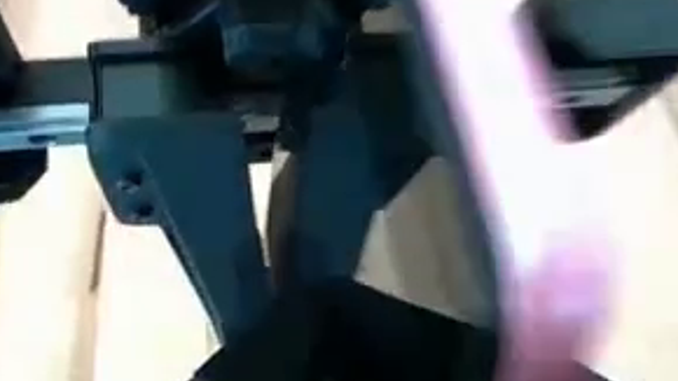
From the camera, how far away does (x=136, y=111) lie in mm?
151

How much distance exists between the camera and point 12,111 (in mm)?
158

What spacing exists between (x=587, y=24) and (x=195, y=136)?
0.087m

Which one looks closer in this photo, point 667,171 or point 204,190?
point 204,190

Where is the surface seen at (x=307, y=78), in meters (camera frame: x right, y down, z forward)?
(-0.007, -0.024, 0.164)

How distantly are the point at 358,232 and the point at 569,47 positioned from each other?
0.061 m

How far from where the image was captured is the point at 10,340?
29.4 centimetres

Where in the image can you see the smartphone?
(501,71)

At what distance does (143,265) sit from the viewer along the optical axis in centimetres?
31.2

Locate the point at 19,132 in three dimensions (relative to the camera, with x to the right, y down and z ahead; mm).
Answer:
(-71, -13, 164)

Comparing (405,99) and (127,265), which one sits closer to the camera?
(405,99)

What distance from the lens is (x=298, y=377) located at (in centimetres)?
7.2

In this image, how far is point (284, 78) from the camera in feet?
0.538

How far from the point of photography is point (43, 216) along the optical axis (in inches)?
13.07

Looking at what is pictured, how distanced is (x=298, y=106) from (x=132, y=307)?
6.56 inches

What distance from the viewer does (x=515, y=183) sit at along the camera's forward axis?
6.1 centimetres
